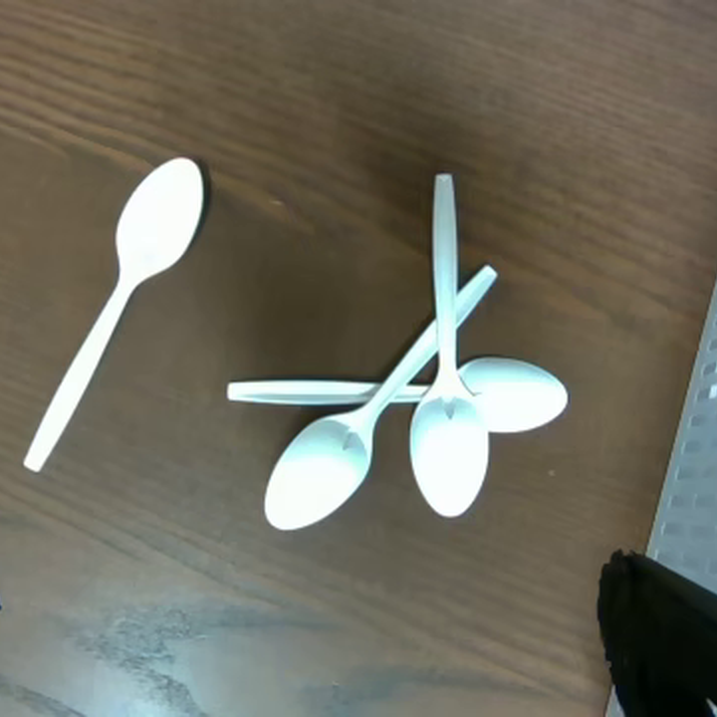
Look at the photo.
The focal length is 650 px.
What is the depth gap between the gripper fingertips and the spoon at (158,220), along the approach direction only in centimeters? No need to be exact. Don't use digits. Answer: twenty-five centimetres
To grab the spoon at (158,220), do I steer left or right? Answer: left
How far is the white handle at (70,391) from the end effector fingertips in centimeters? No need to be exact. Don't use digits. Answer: twenty-five centimetres
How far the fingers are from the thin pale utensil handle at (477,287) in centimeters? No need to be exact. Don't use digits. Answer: twenty-six centimetres
